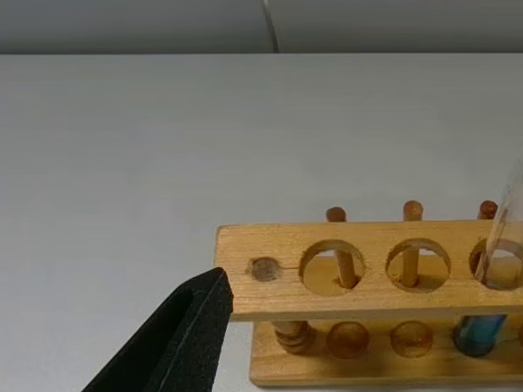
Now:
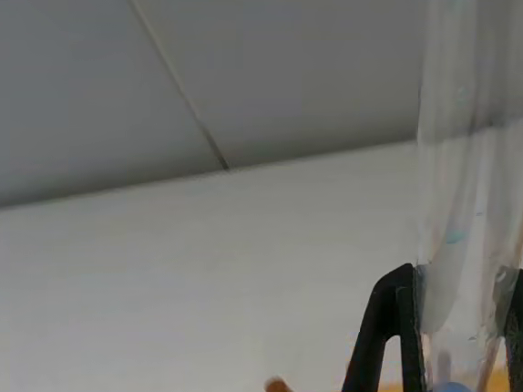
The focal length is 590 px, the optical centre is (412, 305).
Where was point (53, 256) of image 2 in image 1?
[97, 106]
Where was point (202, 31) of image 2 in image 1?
out of view
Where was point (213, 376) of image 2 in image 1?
hidden
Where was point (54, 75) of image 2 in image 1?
out of view
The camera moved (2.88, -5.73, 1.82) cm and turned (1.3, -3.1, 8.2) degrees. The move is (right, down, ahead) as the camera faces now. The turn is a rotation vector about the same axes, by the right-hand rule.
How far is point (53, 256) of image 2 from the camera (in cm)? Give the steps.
In image 1: (97, 106)
Lens distortion: small
With the camera's turn undone = (97, 106) rotated by (-1.3, 3.1, -8.2) degrees = (116, 169)
Disparity in y = 169 - 256 = -87 px
Pixels from centre = 169 - 305 = -136 px
Depth = (focal length · move down - pixels from centre · move ahead) / disparity = (590 · (-5.73) - (-136) · 1.82) / (-87) = (-3380.7 - (-247.52)) / (-87) = -3133.18 / (-87) = 36.0 cm
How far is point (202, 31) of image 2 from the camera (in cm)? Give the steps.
In image 1: out of view, so can't triangulate
Depth ≈ 29.6 cm
